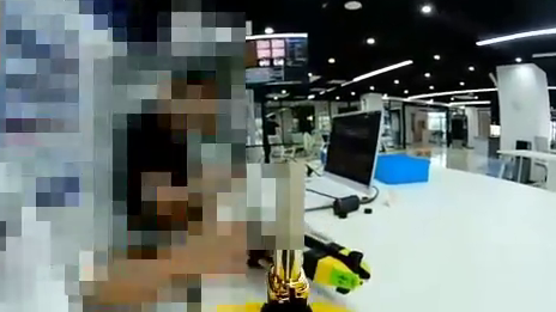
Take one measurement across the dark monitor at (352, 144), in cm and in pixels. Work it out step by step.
True span ≈ 21.7 cm
Edges: (347, 179), (358, 113)
Span in pixels = √((358 − 347)² + (179 − 113)²) = 67 px
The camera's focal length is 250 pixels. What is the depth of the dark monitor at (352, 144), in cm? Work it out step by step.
Distance = focal length × true span ÷ span in pixels = 250 × 21.7 ÷ 67 = 81.0 cm
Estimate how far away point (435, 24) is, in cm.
298.2
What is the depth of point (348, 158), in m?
0.800
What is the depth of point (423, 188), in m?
0.798
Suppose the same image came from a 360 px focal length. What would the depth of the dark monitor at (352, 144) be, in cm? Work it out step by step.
Distance = focal length × true span ÷ span in pixels = 360 × 21.7 ÷ 67 = 116.6 cm
